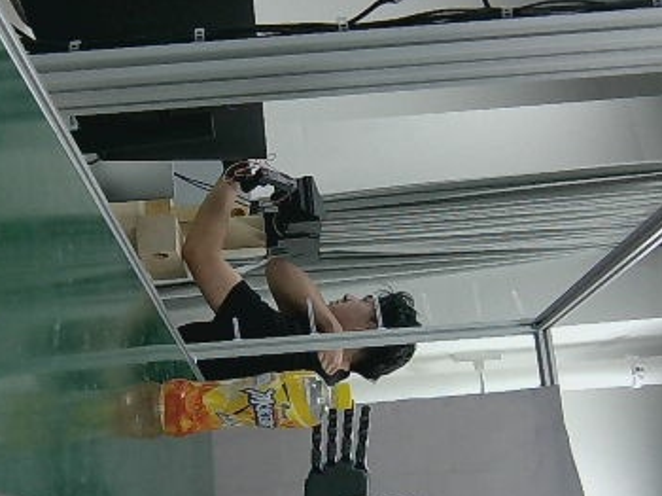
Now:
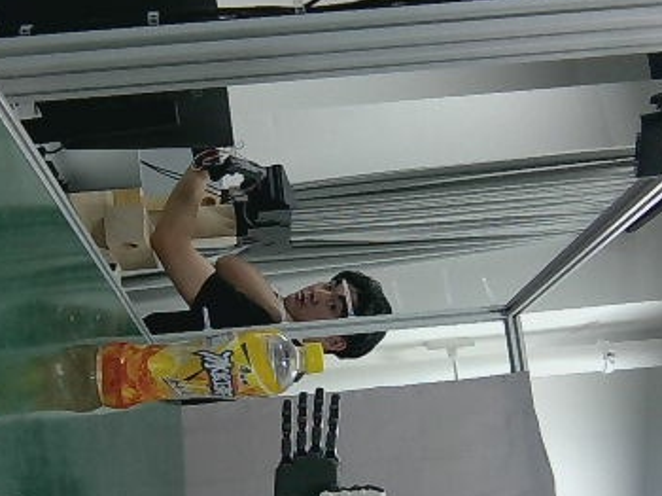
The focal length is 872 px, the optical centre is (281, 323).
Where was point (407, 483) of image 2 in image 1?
out of view
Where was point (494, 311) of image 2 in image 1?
[524, 324]
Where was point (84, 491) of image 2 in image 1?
out of view
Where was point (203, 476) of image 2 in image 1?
[231, 485]
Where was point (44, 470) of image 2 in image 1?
[89, 476]
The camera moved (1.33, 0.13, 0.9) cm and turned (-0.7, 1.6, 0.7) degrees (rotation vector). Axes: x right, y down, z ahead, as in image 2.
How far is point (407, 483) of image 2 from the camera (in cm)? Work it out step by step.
In image 1: out of view, so can't triangulate
Estimated depth ≈ 190.5 cm
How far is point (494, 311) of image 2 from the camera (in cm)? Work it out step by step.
In image 1: (524, 324)
Lens distortion: small
Without the rotation = (524, 324) rotated by (0.7, -1.6, -0.7) degrees = (498, 311)
Disparity in x = 498 - 494 = 4 px, too small to triangulate
Estimated depth ≈ 193.6 cm
